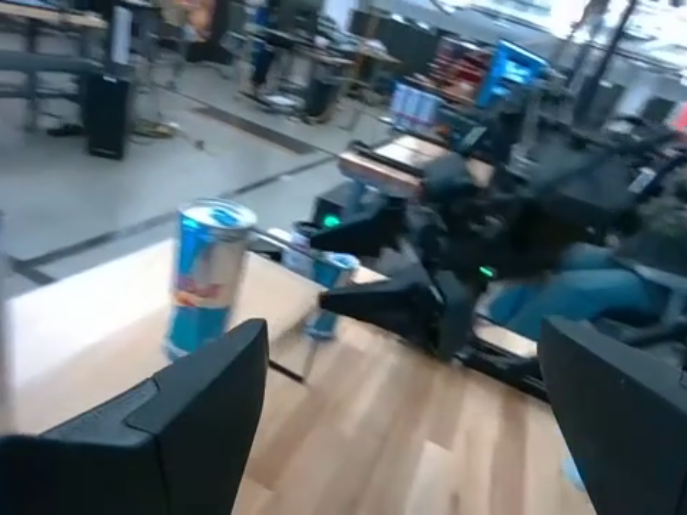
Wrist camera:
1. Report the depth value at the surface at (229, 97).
~5.58 metres
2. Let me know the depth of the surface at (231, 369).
~0.08 metres
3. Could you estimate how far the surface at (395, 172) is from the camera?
~1.87 metres
